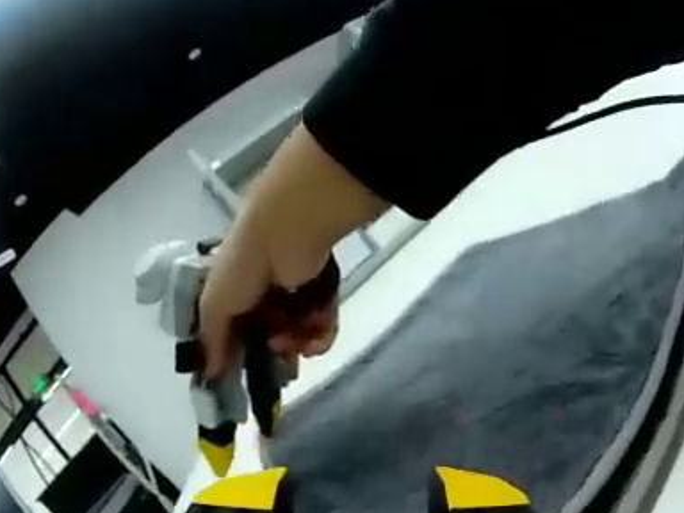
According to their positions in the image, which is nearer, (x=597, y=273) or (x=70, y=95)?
(x=597, y=273)

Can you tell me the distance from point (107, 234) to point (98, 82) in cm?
118.0

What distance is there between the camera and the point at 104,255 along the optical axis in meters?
2.492

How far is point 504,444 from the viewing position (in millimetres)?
152

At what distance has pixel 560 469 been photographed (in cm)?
11.2

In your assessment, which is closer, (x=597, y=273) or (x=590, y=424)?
(x=590, y=424)

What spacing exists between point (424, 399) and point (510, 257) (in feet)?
0.627

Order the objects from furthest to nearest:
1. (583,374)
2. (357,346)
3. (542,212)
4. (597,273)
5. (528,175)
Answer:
(528,175), (357,346), (542,212), (597,273), (583,374)

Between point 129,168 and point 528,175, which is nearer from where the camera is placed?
point 528,175

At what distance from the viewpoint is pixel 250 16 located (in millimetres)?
2435

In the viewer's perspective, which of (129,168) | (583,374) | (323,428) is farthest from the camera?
(129,168)

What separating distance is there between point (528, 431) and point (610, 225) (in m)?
0.192

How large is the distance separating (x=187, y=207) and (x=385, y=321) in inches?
101.51

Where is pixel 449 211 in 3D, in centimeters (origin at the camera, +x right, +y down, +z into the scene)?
(32.5, -14.3, 111.4)

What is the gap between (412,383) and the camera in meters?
0.288

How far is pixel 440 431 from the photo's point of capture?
0.202 m

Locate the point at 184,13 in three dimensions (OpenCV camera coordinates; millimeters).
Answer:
(-1039, -1654, 1980)

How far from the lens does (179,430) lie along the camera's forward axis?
7.649 ft

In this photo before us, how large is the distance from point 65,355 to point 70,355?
0.047 metres

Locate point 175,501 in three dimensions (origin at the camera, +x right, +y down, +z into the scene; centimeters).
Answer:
(-120.5, 167.8, 206.2)

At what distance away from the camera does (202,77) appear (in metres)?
2.610

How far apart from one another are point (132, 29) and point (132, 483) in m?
2.913

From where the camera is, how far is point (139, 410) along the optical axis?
227.4 centimetres
